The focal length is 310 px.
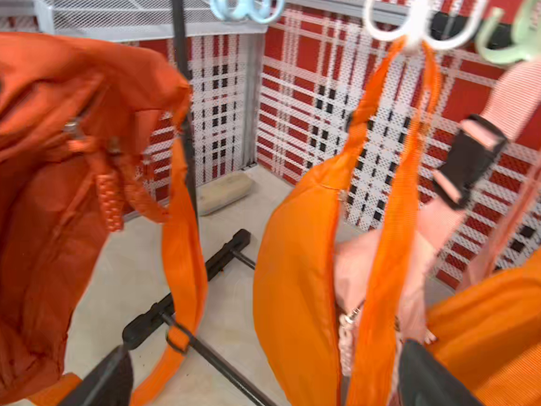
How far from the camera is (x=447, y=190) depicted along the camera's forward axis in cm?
26.6

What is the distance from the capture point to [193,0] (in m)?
0.62

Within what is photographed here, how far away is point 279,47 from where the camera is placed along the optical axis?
796 mm

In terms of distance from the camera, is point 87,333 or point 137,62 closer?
point 137,62

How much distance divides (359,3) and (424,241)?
1.608ft

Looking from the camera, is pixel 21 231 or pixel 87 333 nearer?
pixel 21 231

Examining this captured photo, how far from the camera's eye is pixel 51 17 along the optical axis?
1.477 ft

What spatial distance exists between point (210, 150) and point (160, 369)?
58.6 centimetres

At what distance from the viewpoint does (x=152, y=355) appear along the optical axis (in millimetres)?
499

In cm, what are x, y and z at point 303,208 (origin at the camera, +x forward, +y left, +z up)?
(35.4, -3.7, -0.4)

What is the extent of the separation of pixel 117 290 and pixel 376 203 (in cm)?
60.0

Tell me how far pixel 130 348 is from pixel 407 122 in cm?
64.4

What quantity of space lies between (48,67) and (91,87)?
0.02 m

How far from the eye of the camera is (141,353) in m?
0.50

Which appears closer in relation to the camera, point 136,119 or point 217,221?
point 136,119

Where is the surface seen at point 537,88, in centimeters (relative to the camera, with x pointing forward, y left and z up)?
(22.0, -18.3, 7.4)

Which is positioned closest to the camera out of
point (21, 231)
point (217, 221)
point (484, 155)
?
point (21, 231)

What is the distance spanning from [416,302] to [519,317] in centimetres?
7.9

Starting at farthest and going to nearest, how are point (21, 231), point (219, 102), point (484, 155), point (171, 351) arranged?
point (219, 102)
point (171, 351)
point (484, 155)
point (21, 231)

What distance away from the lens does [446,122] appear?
1.967 feet

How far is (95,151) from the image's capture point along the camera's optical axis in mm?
197

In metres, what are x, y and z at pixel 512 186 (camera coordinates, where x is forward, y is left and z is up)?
(0.568, -0.424, 0.028)

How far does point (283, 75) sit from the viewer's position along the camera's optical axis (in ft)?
2.69
